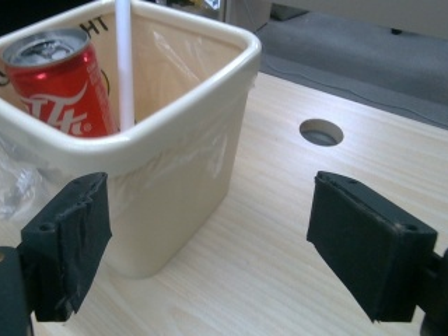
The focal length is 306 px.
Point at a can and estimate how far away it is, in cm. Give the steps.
Pixel: (60, 87)
Opposite edges: (21, 99), (101, 75)
Span in the image = sqrt((101 - 21)^2 + (99 - 75)^2) = 84 px
True span: about 5.1 cm
Distance = focal length * true span / span in the image = 306 * 5.1 / 84 = 18.6 cm
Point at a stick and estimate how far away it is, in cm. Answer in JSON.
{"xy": [124, 63], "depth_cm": 24.0}
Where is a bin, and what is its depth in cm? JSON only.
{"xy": [180, 174], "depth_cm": 18.1}
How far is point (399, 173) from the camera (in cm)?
31.1
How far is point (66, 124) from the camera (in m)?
0.197
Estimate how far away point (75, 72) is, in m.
0.182
